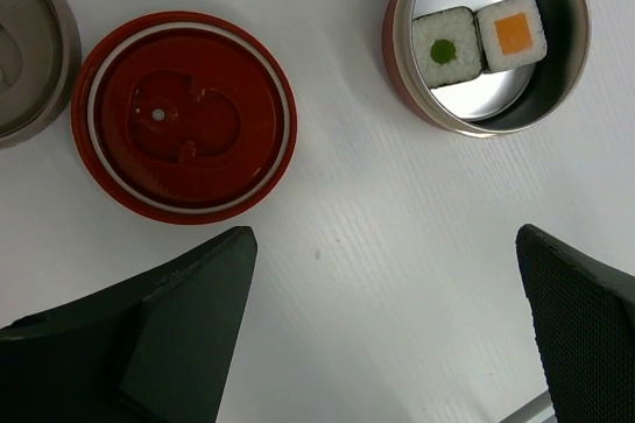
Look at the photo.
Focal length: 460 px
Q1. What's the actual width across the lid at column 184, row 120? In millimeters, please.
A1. 118 mm

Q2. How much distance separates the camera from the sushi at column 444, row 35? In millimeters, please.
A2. 256 mm

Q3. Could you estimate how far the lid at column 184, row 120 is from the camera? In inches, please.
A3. 10 in

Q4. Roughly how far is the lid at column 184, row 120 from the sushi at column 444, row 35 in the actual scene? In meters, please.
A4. 0.16 m

